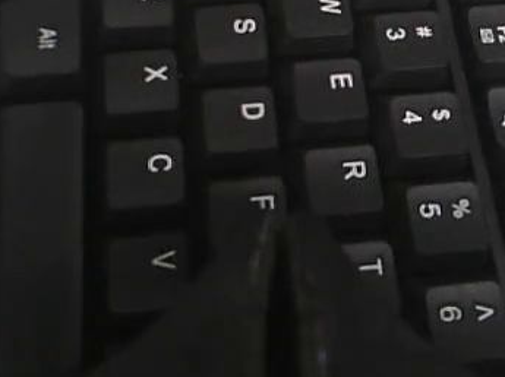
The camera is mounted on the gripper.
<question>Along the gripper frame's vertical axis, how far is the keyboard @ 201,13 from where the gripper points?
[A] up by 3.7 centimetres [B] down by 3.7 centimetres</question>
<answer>A</answer>
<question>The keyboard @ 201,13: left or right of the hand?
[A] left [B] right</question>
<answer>A</answer>
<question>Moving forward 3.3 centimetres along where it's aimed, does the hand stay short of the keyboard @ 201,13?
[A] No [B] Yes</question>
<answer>B</answer>
